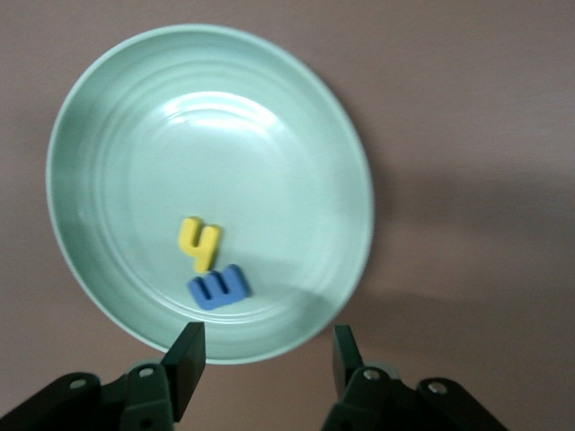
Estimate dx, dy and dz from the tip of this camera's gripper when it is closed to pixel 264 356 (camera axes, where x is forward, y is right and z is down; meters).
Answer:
(0.051, -0.006, 0.022)

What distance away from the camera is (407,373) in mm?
232

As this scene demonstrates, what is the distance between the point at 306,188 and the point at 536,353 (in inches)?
6.91

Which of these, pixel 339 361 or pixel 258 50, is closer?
pixel 339 361

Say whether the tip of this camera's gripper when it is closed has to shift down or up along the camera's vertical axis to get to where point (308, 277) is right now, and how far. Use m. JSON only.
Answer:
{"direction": "up", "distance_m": 0.026}

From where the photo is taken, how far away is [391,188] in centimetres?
20.5

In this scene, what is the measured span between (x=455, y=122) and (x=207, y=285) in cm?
18.1

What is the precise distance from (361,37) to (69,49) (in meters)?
0.182

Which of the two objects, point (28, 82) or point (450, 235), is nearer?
point (450, 235)

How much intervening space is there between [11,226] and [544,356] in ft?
1.242

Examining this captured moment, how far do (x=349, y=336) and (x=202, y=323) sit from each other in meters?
0.070

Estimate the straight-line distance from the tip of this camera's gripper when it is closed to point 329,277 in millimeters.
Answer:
62

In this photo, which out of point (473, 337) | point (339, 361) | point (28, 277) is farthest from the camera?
point (28, 277)

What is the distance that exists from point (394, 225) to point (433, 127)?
0.060 metres

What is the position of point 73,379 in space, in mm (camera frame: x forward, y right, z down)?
(105, -66, 49)

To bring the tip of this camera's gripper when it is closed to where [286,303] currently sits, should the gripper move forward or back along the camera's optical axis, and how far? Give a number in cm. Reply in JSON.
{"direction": "forward", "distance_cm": 6.3}

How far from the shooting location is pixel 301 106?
19.2cm

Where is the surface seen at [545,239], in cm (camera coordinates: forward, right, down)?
(19.7, 14.6, 1.1)

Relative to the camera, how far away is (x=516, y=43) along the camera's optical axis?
0.177 m

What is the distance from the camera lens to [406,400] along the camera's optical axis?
0.355 feet

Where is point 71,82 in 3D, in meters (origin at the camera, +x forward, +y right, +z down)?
(0.224, -0.142, -0.089)

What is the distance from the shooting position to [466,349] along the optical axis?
221 millimetres

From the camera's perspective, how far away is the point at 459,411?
0.095 m

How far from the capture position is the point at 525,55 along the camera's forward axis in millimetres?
178

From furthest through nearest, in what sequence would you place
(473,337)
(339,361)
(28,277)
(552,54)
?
(28,277)
(473,337)
(552,54)
(339,361)

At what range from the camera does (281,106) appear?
199 mm

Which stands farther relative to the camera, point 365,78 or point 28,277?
point 28,277
